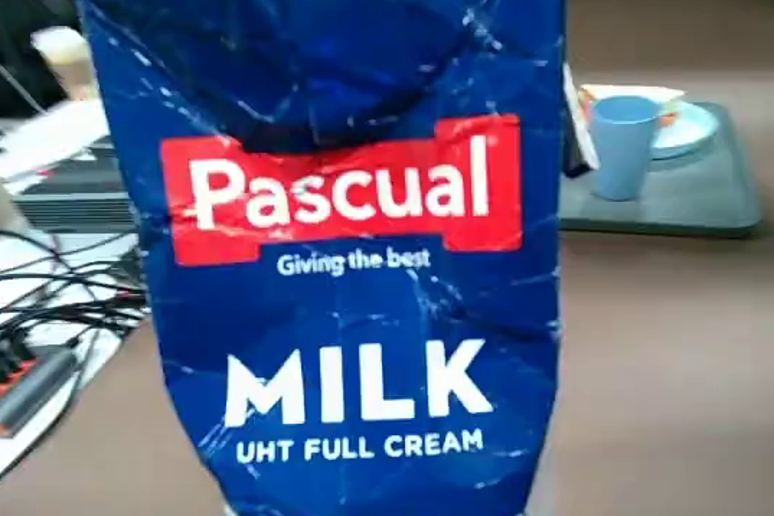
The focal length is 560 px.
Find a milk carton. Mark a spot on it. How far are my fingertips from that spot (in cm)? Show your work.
Where the fingertips would meet: pixel (401, 486), depth ≈ 15.6 cm
Milk carton: pixel (326, 299), depth ≈ 8.2 cm
Forward = object depth - fingertip depth = 8.2 - 15.6 = -7.4 cm
Right of the fingertips ≈ -0.7 cm
Down from the fingertips ≈ -5.1 cm
Total distance = √(forward² + right² + down²) = √((-7.4)² + (-0.7)² + (-5.1)²) = 9.0 cm
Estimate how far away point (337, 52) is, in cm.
7.3
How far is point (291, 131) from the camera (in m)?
0.077
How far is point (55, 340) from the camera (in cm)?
58.4
